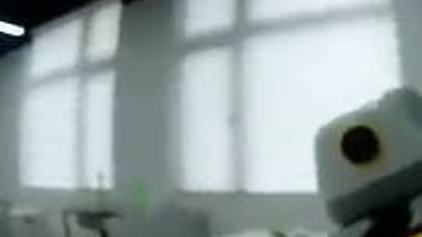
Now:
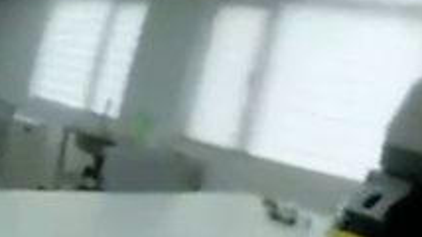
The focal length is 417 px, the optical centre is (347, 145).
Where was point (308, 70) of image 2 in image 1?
[284, 96]
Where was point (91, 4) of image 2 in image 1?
[59, 85]
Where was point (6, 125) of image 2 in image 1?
[6, 221]
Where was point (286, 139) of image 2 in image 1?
[280, 168]
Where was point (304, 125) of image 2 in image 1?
[294, 150]
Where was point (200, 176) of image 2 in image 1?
[206, 226]
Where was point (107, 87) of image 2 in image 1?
[95, 161]
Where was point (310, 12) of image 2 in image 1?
[272, 39]
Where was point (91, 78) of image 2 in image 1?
[77, 156]
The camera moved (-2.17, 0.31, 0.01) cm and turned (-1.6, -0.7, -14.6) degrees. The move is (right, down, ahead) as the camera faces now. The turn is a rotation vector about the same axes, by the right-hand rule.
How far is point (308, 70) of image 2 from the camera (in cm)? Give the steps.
Same point in image 1: (284, 96)
Lens distortion: small
With the camera's turn undone = (284, 96) rotated by (1.6, 0.7, 14.6) degrees = (305, 71)
Shift in x = 305 - 308 = -3 px, too small to triangulate
Depth by eye ≈ 260.5 cm
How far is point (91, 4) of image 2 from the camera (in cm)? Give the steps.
Same point in image 1: (59, 85)
Lens distortion: too large to triangulate
Depth by eye ≈ 313.2 cm
